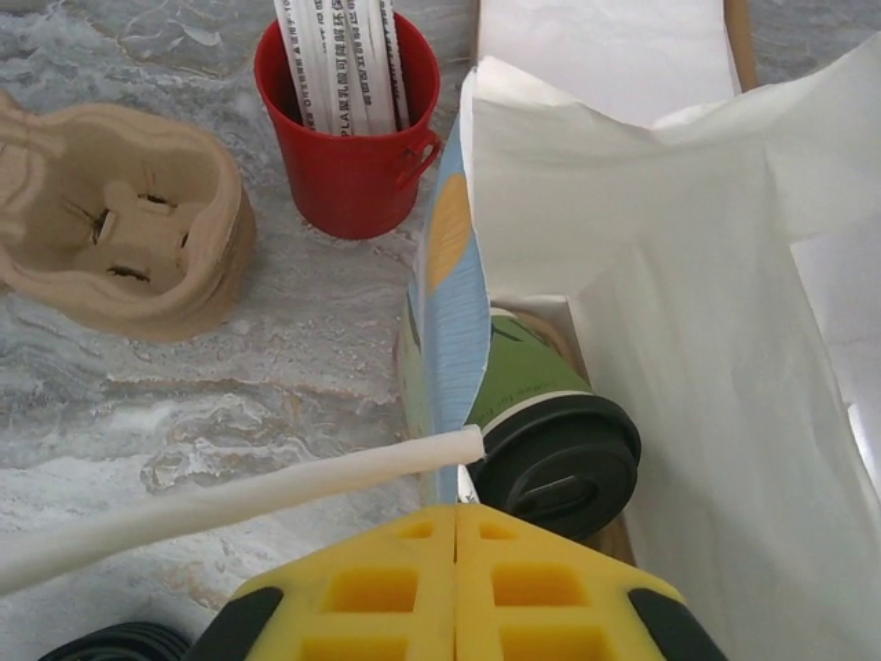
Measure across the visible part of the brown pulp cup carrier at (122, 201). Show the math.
Actual span ≈ 11.2 cm
Endpoints: (107, 331), (134, 111)
Span in the image = sqrt((134 - 107)^2 + (331 - 111)^2) = 222 px
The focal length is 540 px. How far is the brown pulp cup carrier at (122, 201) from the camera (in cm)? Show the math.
Distance from the camera = focal length * actual span / span in the image = 540 * 11.2 / 222 = 27.2 cm
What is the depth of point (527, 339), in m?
0.290
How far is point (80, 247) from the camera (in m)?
0.286
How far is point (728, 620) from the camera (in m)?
0.223
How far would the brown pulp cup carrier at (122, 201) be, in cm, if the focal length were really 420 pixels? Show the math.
Distance from the camera = focal length * actual span / span in the image = 420 * 11.2 / 222 = 21.2 cm
